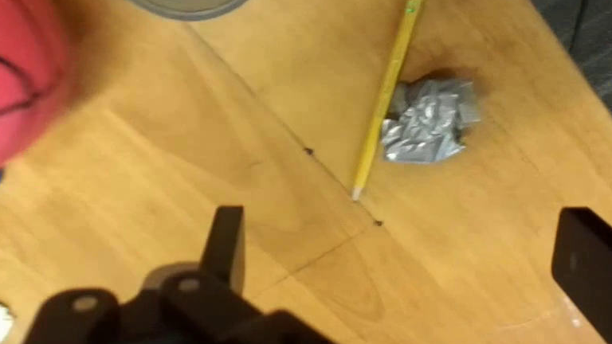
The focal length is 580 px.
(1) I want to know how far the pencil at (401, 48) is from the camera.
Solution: Roughly 0.302 metres from the viewpoint.
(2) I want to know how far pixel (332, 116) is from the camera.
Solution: Roughly 0.336 metres from the viewpoint.
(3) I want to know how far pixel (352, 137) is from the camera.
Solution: Roughly 0.343 metres from the viewpoint.
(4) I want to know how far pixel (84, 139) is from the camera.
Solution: Roughly 0.363 metres from the viewpoint.
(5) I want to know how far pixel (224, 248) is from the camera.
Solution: Roughly 0.133 metres from the viewpoint.
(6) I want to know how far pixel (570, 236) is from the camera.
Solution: Roughly 0.157 metres from the viewpoint.
